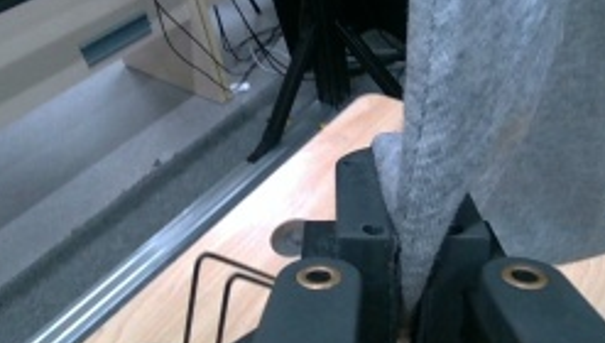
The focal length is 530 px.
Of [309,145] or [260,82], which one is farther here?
[260,82]

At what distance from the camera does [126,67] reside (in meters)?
2.05

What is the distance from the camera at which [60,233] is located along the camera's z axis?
1.44 meters

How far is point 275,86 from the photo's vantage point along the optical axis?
1.81 meters

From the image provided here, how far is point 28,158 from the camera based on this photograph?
171.2 cm

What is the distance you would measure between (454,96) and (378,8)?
5.129 feet

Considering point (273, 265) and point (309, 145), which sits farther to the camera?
point (309, 145)

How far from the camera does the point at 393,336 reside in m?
0.08

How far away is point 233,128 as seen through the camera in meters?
1.67

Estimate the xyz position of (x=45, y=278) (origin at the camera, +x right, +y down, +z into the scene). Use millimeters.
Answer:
(-623, 259, 1334)

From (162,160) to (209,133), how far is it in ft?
0.55

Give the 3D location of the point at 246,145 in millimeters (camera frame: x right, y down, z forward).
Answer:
(-165, -77, 1602)

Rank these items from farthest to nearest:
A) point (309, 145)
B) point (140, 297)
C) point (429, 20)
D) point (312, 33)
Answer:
1. point (312, 33)
2. point (309, 145)
3. point (140, 297)
4. point (429, 20)

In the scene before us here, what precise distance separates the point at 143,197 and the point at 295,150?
45.0 cm

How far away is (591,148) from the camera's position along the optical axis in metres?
0.16

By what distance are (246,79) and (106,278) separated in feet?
2.80

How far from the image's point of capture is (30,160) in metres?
1.70

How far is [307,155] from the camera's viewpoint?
2.066ft

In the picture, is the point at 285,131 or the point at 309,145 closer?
the point at 309,145

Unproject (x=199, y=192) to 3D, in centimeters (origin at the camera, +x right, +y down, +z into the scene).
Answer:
(-27.9, 5.6, 147.9)

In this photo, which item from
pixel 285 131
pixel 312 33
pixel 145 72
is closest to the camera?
pixel 312 33

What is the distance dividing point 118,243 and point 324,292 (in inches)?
55.27

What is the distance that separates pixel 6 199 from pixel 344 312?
173.3 centimetres
